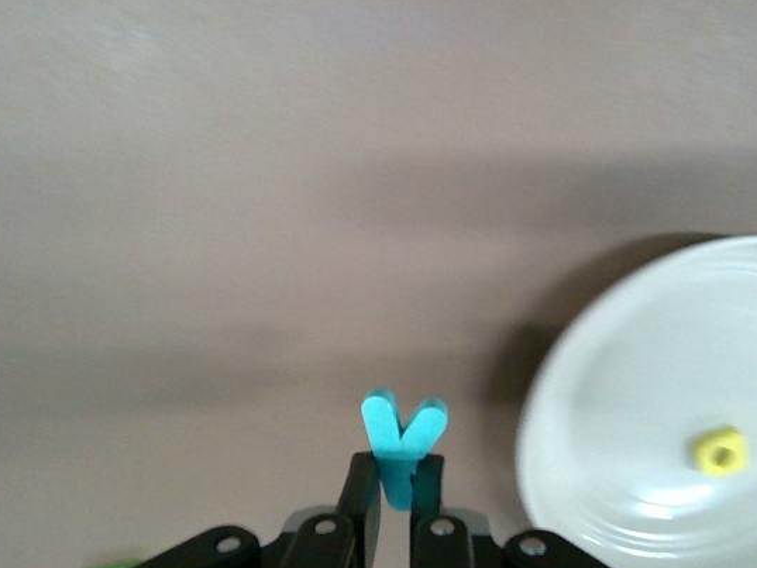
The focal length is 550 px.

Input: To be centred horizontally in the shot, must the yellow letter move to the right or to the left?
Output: left
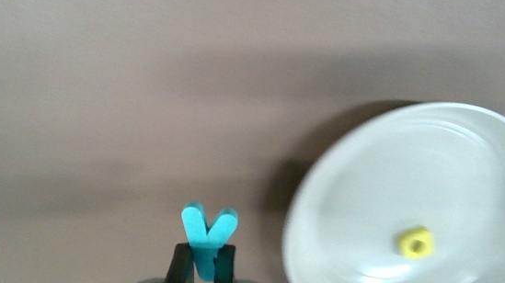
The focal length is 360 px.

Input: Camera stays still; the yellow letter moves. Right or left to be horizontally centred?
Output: left
